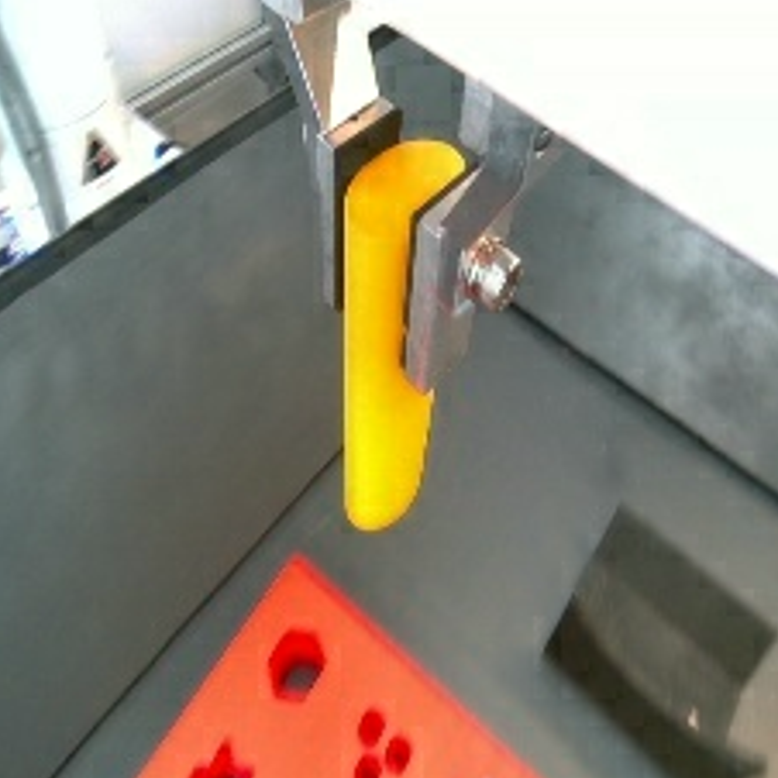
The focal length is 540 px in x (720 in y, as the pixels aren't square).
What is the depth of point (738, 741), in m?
0.37
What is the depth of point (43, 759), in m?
0.36
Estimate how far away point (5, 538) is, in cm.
34.3
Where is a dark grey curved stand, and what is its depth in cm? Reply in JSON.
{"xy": [669, 655], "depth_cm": 39.4}
